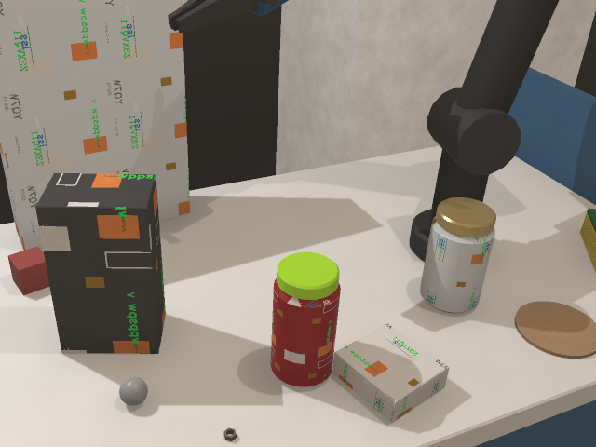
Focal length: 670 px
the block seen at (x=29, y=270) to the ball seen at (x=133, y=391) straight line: 21.7 cm
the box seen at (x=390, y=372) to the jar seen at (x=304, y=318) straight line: 10.2 cm
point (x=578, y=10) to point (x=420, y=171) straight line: 119.0 cm
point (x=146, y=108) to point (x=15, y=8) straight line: 17.9 cm
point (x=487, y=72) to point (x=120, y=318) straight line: 45.0 cm
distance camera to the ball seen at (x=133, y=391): 58.8 cm
